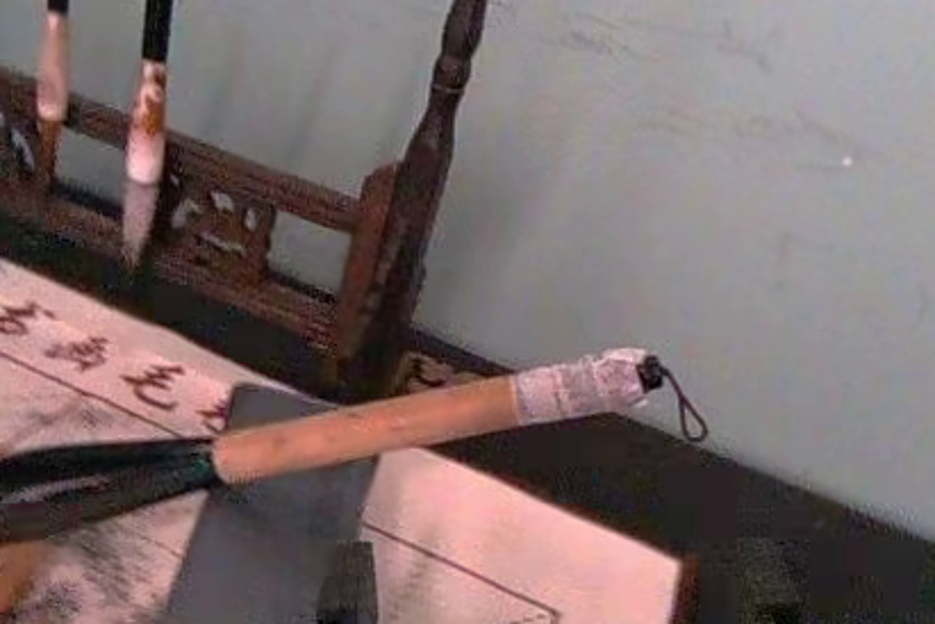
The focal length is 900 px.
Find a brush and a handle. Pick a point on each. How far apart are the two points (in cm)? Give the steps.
Brush: at (30, 495), depth ≈ 23.6 cm
Handle: at (606, 381), depth ≈ 21.4 cm
Gap across the image ≈ 15.4 cm
Depth gap = 23.6 − 21.4 = 2.2 cm
Distance = √(gap across the image² + depth gap²) = √(15.4² + 2.2²) = 15.6 cm
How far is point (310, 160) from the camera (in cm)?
45.4
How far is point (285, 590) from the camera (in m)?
0.22
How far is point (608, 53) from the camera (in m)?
0.39
